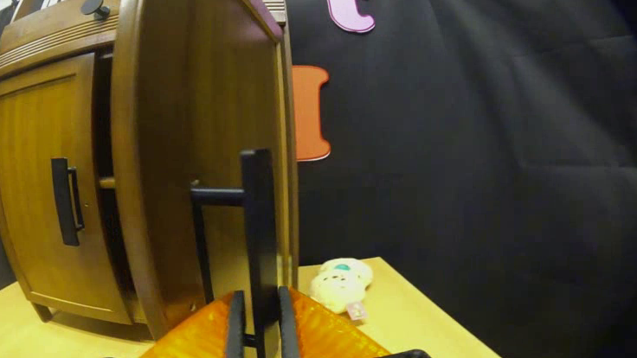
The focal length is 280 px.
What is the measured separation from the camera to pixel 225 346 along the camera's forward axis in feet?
0.272

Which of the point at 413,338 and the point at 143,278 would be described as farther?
the point at 413,338

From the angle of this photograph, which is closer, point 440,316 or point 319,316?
point 319,316

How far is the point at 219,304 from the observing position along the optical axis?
11.7 centimetres

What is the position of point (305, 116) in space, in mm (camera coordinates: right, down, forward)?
(-34, -201, 767)

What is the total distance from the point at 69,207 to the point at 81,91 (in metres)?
0.195

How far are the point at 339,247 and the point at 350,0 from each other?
37.39 inches

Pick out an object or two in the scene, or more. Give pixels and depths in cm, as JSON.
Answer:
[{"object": "small plush toy", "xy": [342, 284], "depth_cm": 67.3}]

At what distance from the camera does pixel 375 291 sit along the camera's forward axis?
71.6cm

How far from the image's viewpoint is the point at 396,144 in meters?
0.862

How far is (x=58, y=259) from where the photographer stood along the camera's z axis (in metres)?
0.290

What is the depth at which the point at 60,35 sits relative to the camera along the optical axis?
23.3 cm

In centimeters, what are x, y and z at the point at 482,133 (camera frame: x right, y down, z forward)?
(59.4, -17.0, 85.2)

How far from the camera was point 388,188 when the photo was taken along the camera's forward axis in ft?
2.883

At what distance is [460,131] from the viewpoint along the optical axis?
0.895 meters

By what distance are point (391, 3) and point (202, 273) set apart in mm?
1094

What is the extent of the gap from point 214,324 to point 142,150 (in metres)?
0.091

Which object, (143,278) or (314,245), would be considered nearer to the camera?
(143,278)
